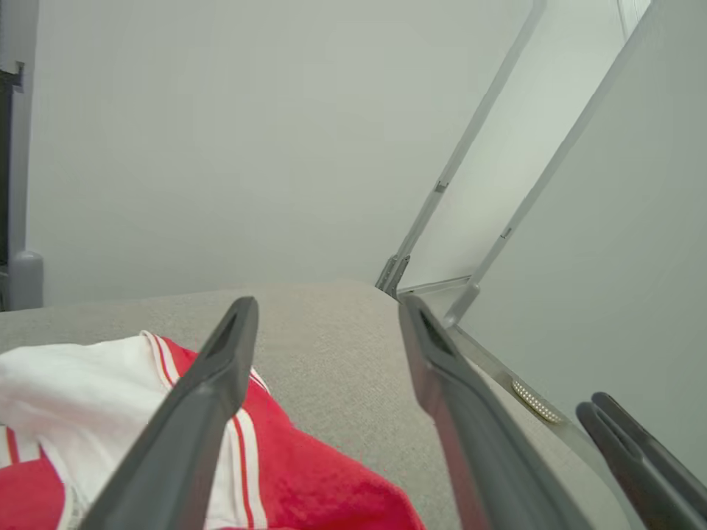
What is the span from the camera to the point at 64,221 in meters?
0.524

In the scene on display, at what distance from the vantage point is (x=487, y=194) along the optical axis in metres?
1.313

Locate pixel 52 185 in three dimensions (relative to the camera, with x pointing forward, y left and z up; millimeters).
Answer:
(488, 426, 113)

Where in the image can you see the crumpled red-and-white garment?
[49,383]

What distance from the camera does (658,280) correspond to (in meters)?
0.745

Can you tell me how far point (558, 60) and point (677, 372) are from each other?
89.8 centimetres

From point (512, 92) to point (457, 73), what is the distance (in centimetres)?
24.1

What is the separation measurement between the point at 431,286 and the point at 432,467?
118.4 centimetres

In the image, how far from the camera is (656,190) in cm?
74.9

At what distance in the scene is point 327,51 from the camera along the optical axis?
2.150 feet

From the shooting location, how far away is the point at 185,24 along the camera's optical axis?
489 millimetres

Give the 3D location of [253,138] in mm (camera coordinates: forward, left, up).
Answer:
(658, 181, 231)

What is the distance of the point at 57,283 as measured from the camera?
0.567m

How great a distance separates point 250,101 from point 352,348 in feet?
1.482

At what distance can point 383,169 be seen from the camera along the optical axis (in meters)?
0.938

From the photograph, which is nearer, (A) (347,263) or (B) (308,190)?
(B) (308,190)

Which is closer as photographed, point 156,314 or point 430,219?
point 156,314

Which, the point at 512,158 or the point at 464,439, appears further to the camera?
the point at 512,158
